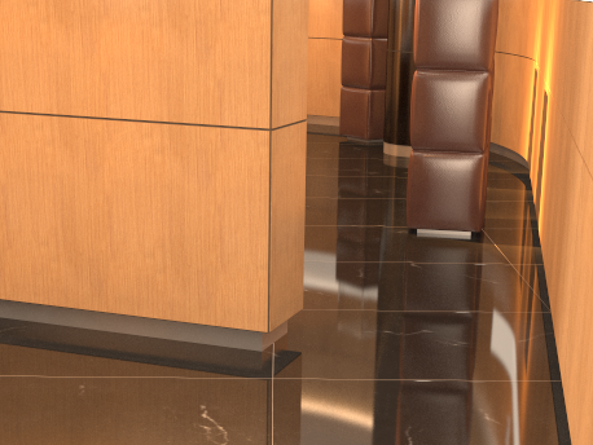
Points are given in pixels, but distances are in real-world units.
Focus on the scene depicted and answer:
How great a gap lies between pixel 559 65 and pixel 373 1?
552cm

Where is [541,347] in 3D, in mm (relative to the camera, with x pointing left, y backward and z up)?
(-1062, -4913, -539)

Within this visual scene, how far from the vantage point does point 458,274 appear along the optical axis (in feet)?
20.2

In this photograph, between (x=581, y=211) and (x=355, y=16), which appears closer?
(x=581, y=211)

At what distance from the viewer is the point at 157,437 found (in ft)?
12.6

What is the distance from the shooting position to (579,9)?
463cm

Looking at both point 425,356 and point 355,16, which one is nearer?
point 425,356

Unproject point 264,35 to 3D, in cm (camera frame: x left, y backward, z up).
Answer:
(12, -448, 71)

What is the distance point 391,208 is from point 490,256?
4.93 ft

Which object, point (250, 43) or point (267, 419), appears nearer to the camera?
point (267, 419)

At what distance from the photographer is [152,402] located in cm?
417

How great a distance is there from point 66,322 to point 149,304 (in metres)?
0.47

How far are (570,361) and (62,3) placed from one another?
248cm

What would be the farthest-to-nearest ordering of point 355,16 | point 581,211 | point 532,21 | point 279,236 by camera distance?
point 355,16, point 532,21, point 279,236, point 581,211

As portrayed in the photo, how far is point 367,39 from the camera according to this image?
36.8 feet

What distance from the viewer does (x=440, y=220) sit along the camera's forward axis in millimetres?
7124

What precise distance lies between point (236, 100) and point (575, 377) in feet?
5.80

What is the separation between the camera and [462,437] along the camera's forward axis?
12.7 ft

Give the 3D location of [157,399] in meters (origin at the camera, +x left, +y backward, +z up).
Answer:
(0.51, -4.21, -0.65)

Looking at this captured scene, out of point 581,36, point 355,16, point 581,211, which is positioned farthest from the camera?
point 355,16

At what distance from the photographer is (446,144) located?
703 centimetres

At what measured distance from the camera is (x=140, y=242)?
190 inches

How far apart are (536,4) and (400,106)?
1562 mm
